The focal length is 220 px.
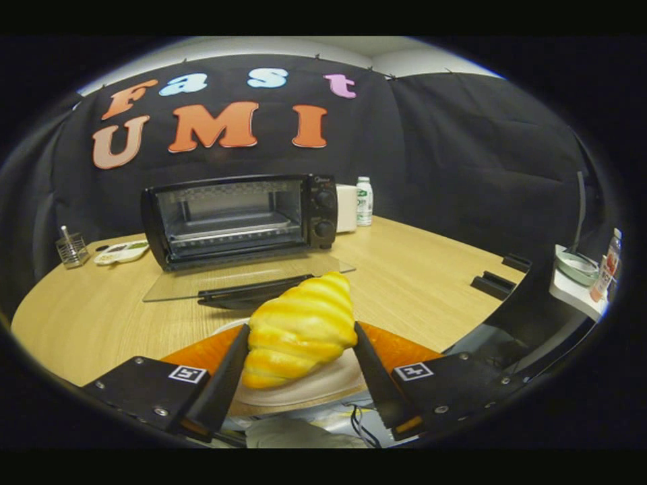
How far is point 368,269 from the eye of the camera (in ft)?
1.22

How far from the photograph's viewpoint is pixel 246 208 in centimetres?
51.4

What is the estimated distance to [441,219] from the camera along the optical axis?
94.5 cm

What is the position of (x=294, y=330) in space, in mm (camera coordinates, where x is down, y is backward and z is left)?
(60, -118, 16)

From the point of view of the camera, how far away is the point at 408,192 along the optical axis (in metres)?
1.09

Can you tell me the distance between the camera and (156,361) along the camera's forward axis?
0.205 feet

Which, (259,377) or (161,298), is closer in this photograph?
(259,377)

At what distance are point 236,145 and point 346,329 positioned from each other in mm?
858

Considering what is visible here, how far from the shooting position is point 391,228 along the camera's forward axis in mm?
675

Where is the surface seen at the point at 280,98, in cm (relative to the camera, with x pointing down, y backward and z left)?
(-70.7, -70.6, 16.0)

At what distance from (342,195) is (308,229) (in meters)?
0.18

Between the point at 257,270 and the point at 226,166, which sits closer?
the point at 257,270

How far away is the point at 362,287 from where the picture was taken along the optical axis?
0.31 metres

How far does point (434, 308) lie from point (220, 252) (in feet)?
1.16

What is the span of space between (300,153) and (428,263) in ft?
2.37

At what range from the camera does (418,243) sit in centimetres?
51.8

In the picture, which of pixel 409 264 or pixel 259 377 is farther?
pixel 409 264

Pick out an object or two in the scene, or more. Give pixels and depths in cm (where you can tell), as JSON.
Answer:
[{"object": "glossy yellow croissant", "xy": [299, 331], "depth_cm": 11.7}, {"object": "wooden bench", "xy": [87, 323]}, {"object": "toaster oven", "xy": [240, 221], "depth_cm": 45.8}, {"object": "orange-rimmed plate", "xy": [329, 381]}]
